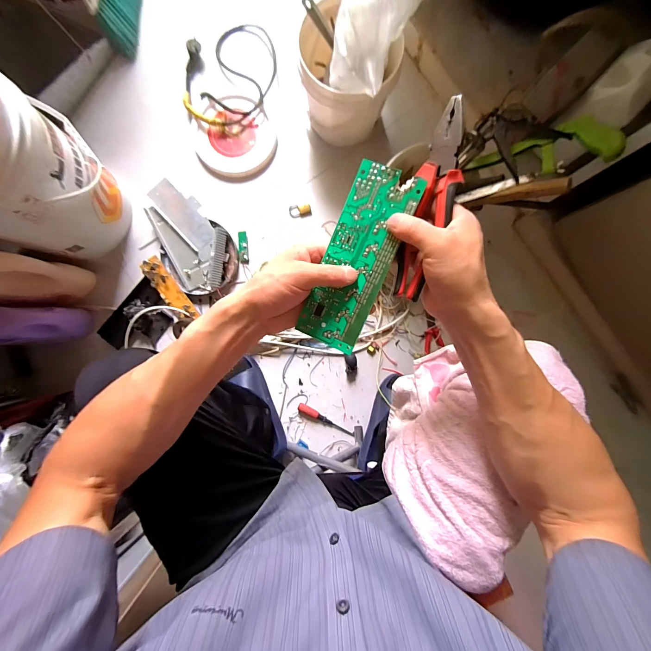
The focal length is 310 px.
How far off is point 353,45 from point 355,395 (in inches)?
29.72

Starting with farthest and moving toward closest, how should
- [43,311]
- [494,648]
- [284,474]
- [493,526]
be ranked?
[43,311] > [284,474] > [493,526] > [494,648]

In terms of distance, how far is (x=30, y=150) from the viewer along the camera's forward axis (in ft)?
1.75

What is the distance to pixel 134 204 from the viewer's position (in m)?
0.80

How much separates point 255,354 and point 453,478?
0.56 metres

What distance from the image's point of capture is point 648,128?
51.2cm

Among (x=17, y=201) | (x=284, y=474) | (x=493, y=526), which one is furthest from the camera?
(x=17, y=201)

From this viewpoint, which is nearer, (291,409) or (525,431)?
(525,431)

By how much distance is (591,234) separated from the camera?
669mm

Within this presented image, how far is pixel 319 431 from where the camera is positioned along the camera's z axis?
0.81 m

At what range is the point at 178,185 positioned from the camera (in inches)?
31.38

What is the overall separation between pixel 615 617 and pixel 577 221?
748 mm

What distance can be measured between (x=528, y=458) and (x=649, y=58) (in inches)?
29.43

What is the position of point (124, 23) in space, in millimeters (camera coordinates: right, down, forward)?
(-531, -796, 807)

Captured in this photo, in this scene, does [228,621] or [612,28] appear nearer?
[228,621]

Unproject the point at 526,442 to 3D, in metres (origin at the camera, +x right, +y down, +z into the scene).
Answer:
(0.192, 0.112, 0.292)

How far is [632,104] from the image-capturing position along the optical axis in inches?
21.94

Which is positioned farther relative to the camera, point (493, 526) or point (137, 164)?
point (137, 164)

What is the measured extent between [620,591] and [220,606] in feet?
0.94

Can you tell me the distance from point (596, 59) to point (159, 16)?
1.06 metres

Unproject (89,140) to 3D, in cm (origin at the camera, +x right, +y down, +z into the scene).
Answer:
(-61.9, -48.6, 80.1)

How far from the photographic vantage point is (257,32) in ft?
2.73

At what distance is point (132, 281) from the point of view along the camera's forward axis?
84.1cm
